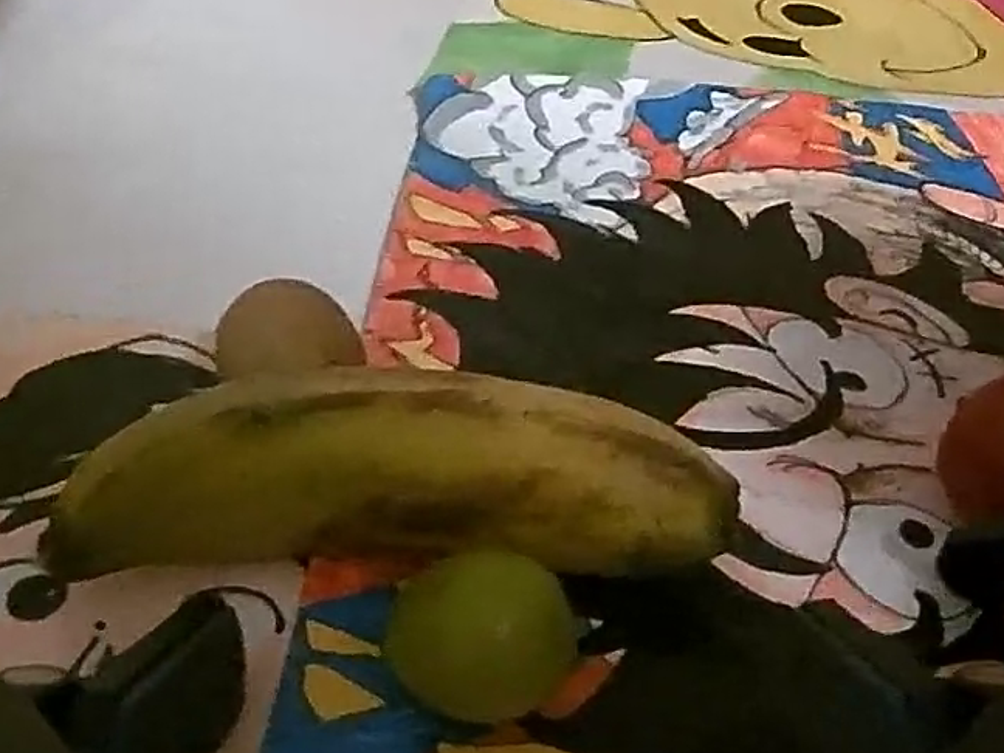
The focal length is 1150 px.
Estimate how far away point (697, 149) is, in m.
0.313
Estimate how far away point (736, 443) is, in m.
0.219
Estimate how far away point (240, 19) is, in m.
0.370
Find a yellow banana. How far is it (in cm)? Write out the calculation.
Position in the image: (281, 467)
Opposite edges: (71, 474), (722, 468)
Size in pixels = sqrt((722 - 71)^2 + (474 - 468)^2) = 651 px
Physical size: about 9.9 cm
Depth = focal length * physical size / size in pixels = 1150 * 9.9 / 651 = 17.5 cm
